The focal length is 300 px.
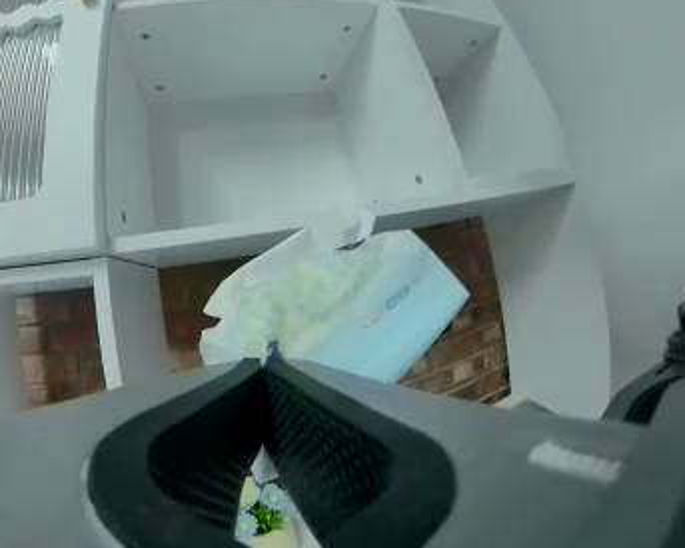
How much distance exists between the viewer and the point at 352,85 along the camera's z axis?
0.496 m

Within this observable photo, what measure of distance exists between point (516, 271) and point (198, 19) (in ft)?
2.458

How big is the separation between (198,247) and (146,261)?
9.1 centimetres

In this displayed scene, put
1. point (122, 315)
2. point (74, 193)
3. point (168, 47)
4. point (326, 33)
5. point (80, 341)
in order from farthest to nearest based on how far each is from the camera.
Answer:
point (80, 341)
point (326, 33)
point (168, 47)
point (122, 315)
point (74, 193)

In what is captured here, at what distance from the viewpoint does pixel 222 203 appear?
0.490m

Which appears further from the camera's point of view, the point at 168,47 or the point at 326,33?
the point at 326,33

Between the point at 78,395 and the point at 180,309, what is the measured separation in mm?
270

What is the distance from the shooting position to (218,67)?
0.395 meters

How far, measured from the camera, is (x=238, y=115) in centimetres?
50.1

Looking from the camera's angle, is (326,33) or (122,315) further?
(326,33)

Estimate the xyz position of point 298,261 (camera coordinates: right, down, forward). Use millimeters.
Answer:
(-22, -6, 151)

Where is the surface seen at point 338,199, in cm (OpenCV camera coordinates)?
(-0.5, -14.3, 57.1)

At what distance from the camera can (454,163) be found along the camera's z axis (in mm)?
371

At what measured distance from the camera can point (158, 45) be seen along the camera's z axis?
300mm

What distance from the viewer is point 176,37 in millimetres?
300

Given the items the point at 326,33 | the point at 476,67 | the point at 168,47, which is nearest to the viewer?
the point at 168,47

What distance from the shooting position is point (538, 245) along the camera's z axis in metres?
0.581

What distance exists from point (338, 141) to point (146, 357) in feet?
1.678

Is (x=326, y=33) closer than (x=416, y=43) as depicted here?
Yes

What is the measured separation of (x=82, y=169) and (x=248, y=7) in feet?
1.029

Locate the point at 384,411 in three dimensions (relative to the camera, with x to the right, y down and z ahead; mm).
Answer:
(12, 35, 79)

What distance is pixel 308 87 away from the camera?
1.737ft

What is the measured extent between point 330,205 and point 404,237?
0.416m
